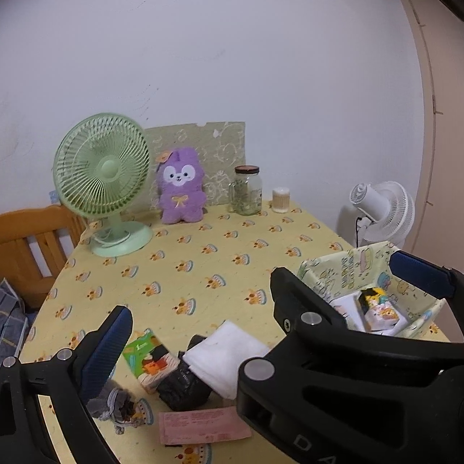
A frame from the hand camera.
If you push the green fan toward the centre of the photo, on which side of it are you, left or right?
left
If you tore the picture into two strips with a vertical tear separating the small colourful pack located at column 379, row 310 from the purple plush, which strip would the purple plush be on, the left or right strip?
left
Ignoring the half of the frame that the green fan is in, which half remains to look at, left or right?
right
